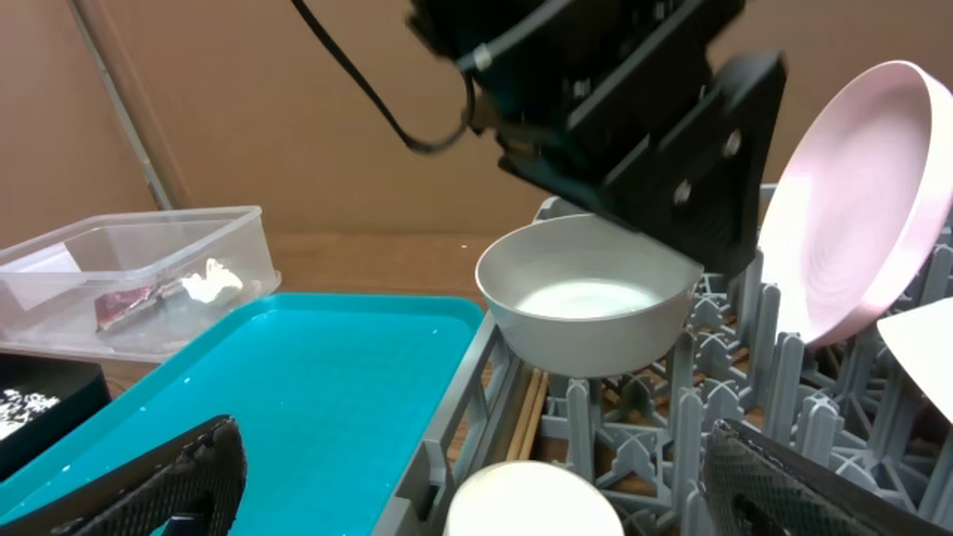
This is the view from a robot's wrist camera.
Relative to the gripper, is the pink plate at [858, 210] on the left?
no

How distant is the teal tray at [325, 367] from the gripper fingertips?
Close to 38.1 cm.

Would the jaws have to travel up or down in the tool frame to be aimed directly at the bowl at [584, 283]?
To aim directly at the bowl at [584, 283], the end effector must shift, in its own frame, down.

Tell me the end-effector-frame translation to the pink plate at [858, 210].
You'd move 24.5 cm right, 2.3 cm down and 22.3 cm forward.

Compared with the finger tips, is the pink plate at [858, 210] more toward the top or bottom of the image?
The pink plate at [858, 210] is closer to the top edge than the finger tips.

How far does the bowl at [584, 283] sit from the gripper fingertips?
The bowl at [584, 283] is 21.0 cm away.

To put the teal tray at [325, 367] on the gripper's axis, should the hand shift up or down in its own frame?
For pointing at the teal tray at [325, 367], the required vertical shift in the end effector's frame is down.

